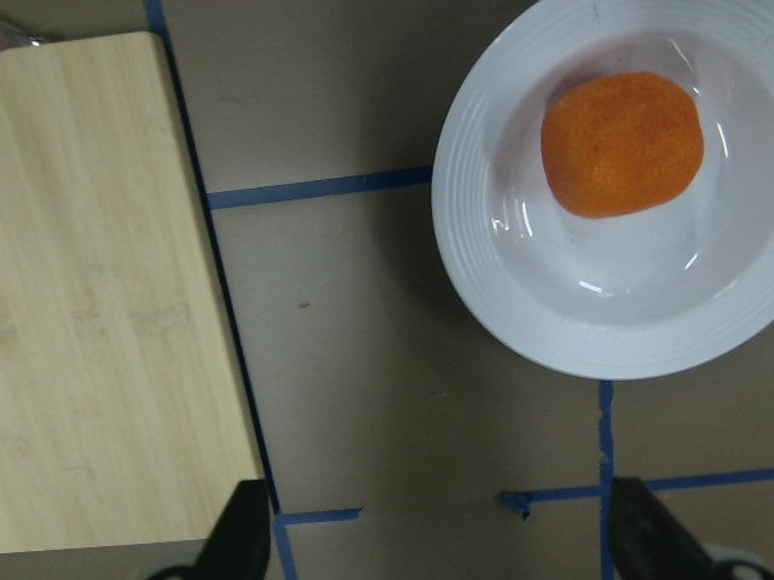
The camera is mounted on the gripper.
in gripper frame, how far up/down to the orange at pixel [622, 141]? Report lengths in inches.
4.5 in up.
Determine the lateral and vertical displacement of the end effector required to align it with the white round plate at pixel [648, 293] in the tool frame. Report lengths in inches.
5.6 in right; 1.4 in up.
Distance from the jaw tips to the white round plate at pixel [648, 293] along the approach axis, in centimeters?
About 18.3 cm.
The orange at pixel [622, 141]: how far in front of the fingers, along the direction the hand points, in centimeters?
About 10.8 cm.
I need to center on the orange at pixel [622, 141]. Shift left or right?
Right.
